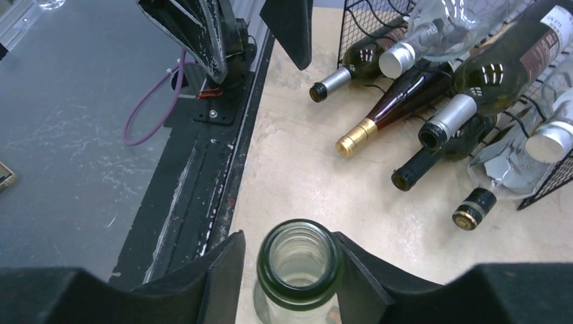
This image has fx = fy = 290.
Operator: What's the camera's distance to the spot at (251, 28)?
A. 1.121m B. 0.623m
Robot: B. 0.623m
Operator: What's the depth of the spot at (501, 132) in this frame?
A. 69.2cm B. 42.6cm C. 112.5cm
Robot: B. 42.6cm
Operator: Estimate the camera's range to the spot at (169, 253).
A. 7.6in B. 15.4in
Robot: B. 15.4in
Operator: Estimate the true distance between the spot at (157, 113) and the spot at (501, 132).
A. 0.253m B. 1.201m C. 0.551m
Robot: C. 0.551m
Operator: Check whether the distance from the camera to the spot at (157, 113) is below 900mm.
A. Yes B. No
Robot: A. Yes
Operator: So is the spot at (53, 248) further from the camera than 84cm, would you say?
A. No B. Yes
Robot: A. No
